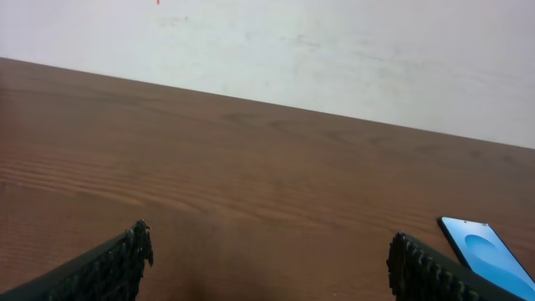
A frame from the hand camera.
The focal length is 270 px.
You point straight at the phone at <486, 256> after moving 26 cm right and 19 cm down.
The remaining forward travel before the fingers are even with the phone at <486, 256> is 17 cm.
